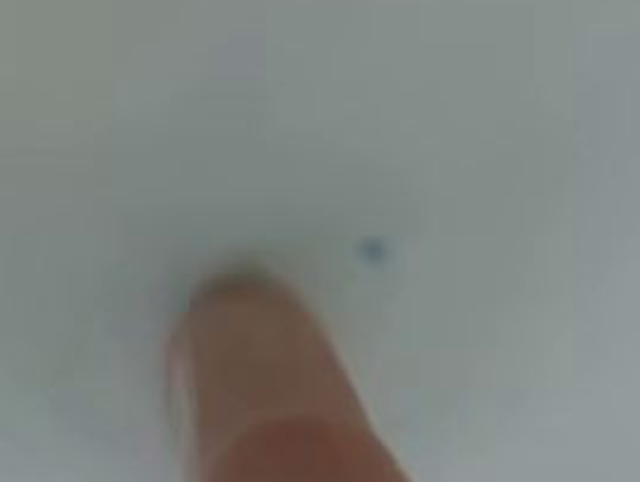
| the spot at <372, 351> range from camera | 27.4 cm |
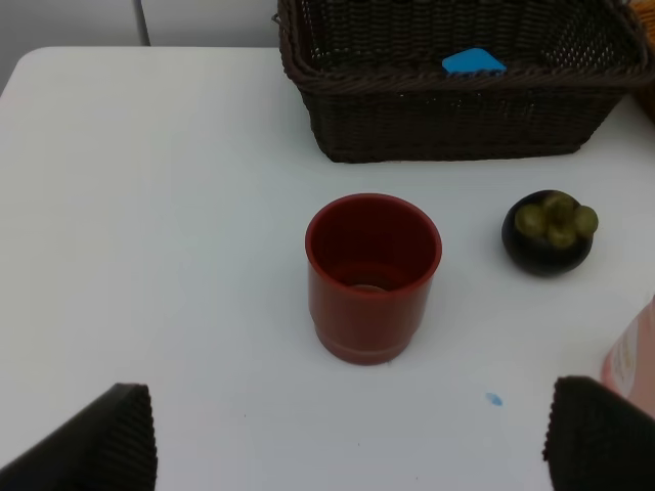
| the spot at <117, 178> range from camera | 54.4 cm |
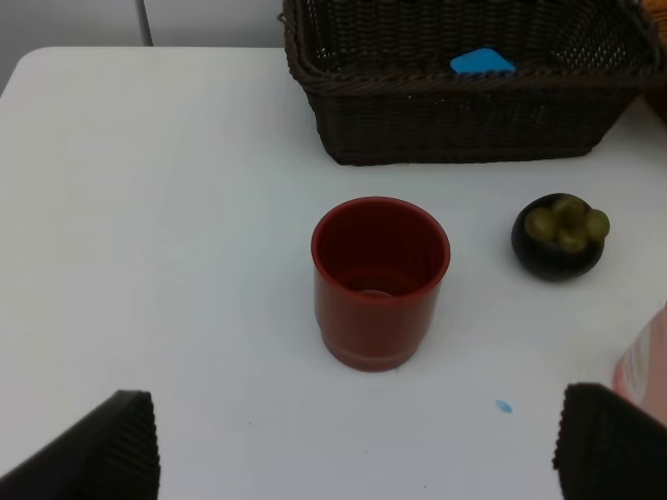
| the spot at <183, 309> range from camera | 43.4 cm |
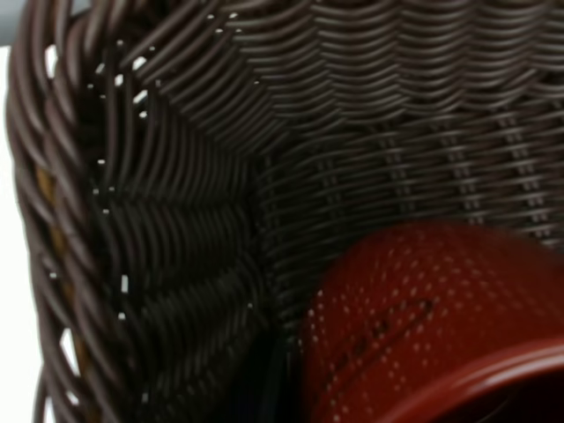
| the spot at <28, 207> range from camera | 11.0 cm |
